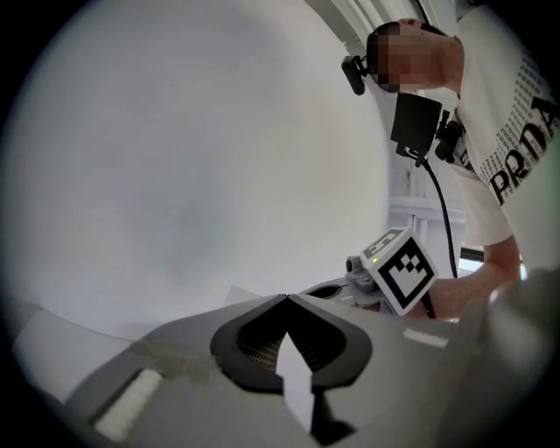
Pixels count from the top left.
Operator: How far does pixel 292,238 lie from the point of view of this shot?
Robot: ~0.378 meters
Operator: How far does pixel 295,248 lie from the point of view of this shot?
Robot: ~0.393 meters
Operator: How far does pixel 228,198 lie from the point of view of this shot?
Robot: ~0.244 meters
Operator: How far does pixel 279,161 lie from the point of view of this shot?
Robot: ~0.310 meters
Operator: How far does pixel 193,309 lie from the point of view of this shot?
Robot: ~0.214 meters
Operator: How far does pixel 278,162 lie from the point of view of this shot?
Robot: ~0.310 meters
